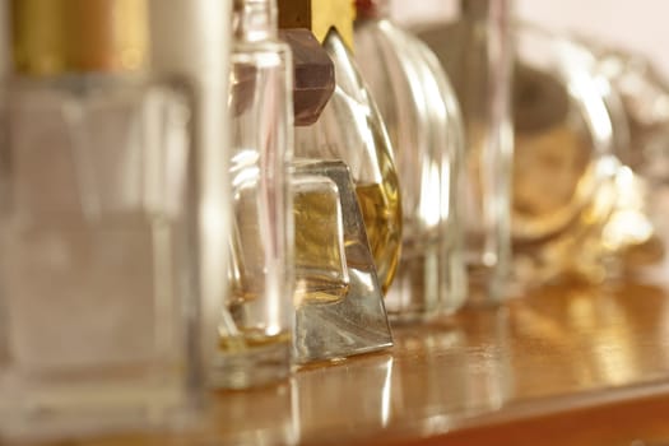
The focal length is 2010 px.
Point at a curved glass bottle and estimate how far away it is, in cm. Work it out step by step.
Position in the image: (359, 153)
Edge pixels: (326, 36), (388, 288)
Size in pixels = sqrt((388 - 326)^2 + (288 - 36)^2) = 260 px
Real size ≈ 7.6 cm
Depth = focal length * real size / size in pixels = 2010 * 7.6 / 260 = 58.8 cm
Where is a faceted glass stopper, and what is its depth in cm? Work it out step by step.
Position in the image: (309, 75)
Edge pixels: (303, 29), (315, 121)
Size in pixels = sqrt((315 - 303)^2 + (121 - 29)^2) = 93 px
Real size ≈ 2.5 cm
Depth = focal length * real size / size in pixels = 2010 * 2.5 / 93 = 54.0 cm
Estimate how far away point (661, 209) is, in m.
0.801
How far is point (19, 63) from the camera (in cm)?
44.6
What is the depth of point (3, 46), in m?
0.450
